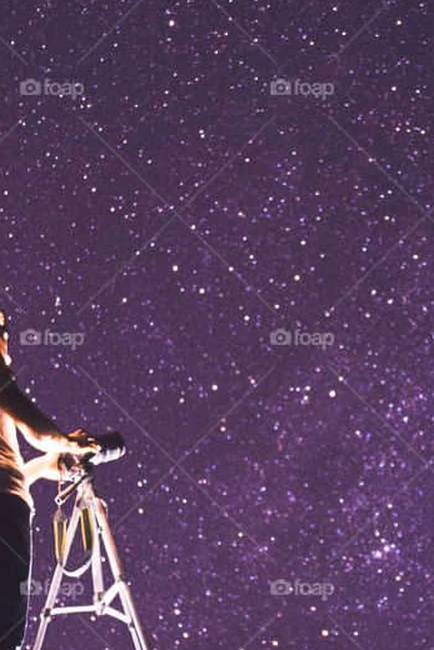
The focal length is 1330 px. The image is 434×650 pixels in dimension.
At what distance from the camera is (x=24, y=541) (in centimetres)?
539

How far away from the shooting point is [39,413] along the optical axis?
5542mm

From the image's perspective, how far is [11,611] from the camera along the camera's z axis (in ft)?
17.1

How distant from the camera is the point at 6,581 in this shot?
525 centimetres

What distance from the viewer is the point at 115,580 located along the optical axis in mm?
5291

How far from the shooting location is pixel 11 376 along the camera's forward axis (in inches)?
224
